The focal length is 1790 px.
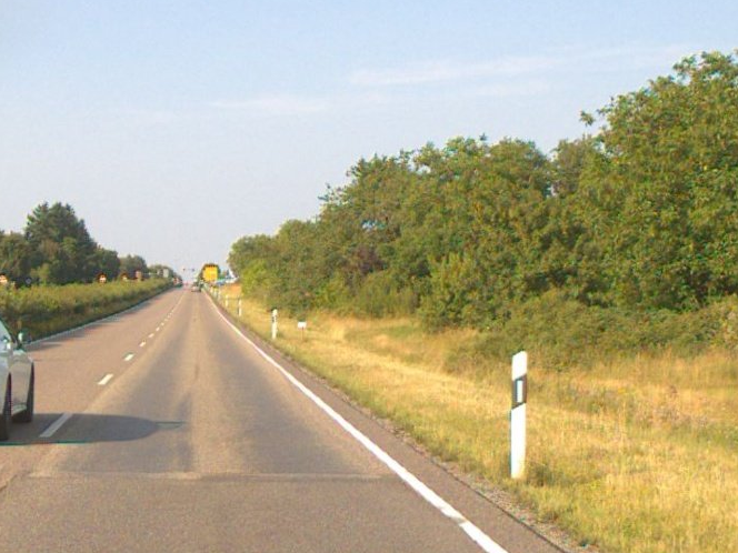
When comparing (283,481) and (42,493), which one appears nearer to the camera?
(42,493)

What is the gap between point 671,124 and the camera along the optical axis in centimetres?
6991

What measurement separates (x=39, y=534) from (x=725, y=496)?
5.83 metres

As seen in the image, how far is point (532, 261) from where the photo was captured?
2353 inches

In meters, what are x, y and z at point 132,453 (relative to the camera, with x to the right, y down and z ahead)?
(-2.39, 1.71, 17.97)

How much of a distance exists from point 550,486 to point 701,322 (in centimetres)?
4053

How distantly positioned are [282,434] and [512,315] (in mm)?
35988

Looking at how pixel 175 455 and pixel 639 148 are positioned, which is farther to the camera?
pixel 639 148

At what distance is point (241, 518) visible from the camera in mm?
12719

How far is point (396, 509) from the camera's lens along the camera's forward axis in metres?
13.3

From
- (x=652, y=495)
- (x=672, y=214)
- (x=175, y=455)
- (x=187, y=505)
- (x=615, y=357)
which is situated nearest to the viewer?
(x=187, y=505)

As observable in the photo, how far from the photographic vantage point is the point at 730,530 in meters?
12.8

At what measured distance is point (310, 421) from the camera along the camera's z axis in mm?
23072

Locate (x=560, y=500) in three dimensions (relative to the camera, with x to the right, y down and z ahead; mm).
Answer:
(1442, 1609, 13672)

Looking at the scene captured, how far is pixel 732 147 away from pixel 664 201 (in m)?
3.06

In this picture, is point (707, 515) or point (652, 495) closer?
point (707, 515)

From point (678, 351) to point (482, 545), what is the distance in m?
38.7

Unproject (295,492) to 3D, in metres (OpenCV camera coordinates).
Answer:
(-0.60, 1.67, 14.52)

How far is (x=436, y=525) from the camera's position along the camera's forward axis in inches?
488

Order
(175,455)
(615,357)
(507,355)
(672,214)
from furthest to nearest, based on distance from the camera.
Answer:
(672,214) → (615,357) → (507,355) → (175,455)

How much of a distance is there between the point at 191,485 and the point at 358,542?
153 inches

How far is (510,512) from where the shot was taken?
1383 cm

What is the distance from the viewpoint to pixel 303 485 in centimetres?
1509
